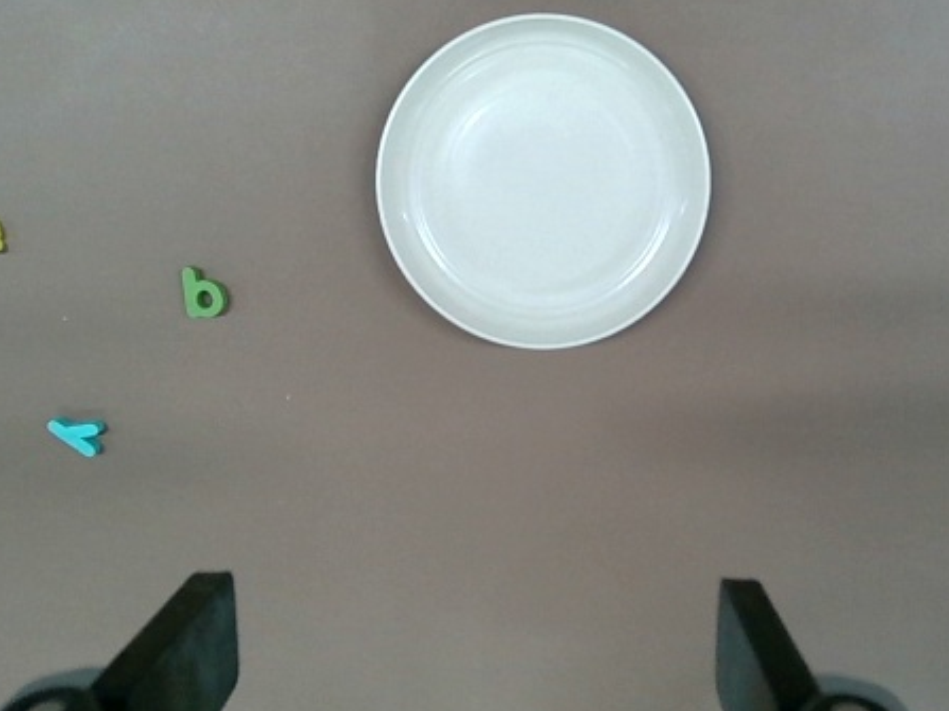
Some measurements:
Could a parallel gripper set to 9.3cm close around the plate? nope
